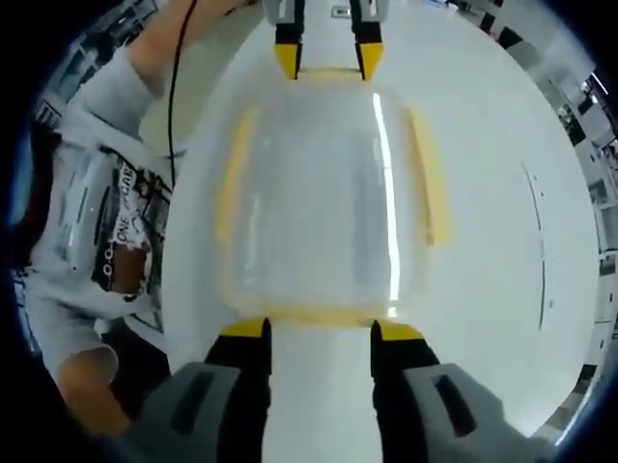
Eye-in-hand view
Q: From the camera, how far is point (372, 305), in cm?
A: about 18.2 cm
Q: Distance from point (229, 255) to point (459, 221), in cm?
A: about 25.9 cm
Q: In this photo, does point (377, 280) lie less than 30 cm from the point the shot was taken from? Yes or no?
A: yes
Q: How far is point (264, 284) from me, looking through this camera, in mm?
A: about 191 mm
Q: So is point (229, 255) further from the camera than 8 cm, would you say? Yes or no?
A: yes
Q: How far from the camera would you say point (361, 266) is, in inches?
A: about 7.5 in
